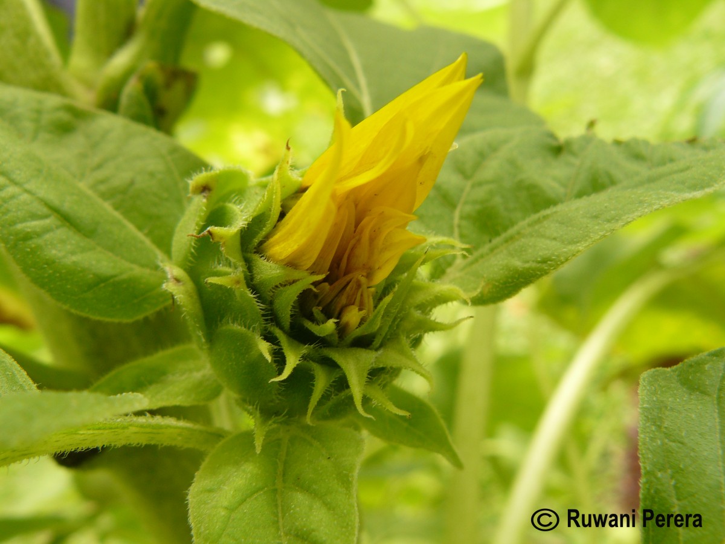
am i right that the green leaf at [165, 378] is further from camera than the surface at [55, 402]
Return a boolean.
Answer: true
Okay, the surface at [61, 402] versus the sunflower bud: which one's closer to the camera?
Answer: the surface at [61, 402]
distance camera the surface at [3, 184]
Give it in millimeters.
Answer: 172 millimetres
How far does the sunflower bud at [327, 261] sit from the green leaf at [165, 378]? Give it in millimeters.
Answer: 40 millimetres
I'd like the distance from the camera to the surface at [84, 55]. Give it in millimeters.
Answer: 228 millimetres
